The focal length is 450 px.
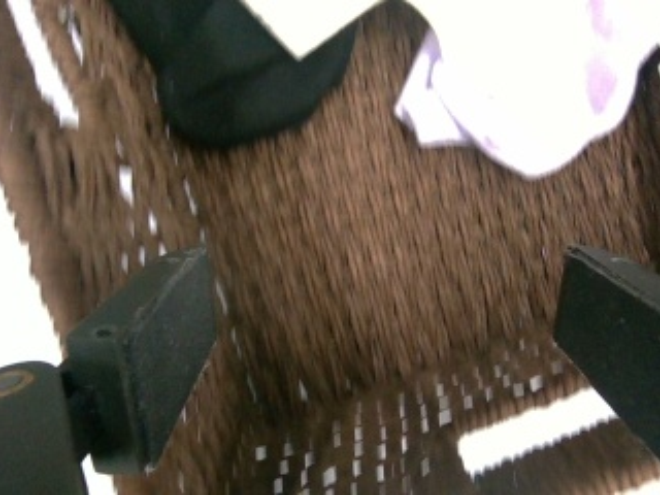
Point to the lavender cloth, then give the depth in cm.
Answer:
(543, 91), 20.0 cm

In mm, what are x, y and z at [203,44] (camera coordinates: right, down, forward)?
(-52, -84, 187)

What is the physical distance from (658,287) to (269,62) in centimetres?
16.5

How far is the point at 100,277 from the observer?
5.12 inches

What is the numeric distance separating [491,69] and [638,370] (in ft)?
0.532

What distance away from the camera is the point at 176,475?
13.9cm

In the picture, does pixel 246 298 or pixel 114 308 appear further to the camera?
pixel 246 298

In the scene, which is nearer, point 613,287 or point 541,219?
point 613,287

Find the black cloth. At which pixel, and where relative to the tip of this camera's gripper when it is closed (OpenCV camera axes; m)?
(234, 62), offset (-0.053, -0.083, 0.076)

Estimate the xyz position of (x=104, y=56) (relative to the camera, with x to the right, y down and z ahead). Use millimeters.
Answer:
(-82, -70, 167)

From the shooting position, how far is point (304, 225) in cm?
22.2

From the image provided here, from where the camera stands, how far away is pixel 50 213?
0.116 metres

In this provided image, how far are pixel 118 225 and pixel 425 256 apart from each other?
0.463ft

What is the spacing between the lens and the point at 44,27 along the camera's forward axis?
0.150m

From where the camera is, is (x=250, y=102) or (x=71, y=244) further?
(x=250, y=102)

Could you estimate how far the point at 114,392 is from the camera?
66 mm

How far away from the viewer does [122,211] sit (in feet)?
0.501

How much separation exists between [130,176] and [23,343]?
0.129m

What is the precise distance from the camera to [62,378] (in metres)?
0.065
